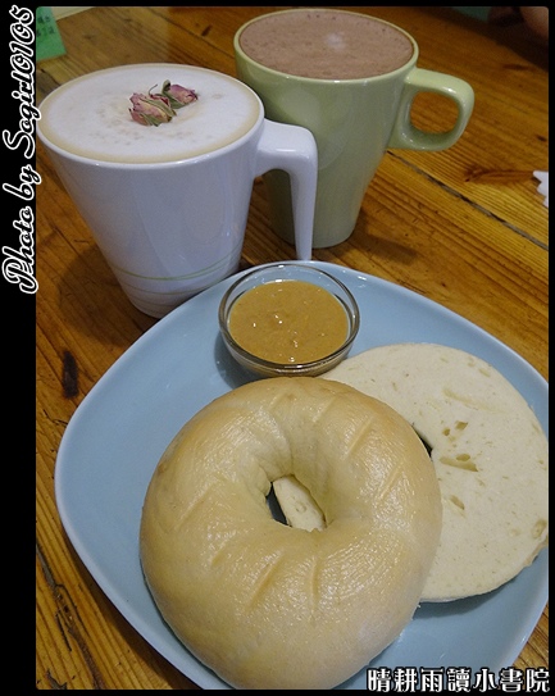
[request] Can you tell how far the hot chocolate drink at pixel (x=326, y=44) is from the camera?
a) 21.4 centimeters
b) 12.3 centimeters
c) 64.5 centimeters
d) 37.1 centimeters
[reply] d)
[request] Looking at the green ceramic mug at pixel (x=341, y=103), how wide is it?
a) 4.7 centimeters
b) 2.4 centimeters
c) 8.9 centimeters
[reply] c)
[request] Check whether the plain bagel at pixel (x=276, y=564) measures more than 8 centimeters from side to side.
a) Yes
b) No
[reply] a)
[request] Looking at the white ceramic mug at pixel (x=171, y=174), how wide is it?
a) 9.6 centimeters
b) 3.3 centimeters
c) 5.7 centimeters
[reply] a)
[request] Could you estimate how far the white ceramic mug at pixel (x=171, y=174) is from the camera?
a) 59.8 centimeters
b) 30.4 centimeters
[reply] b)
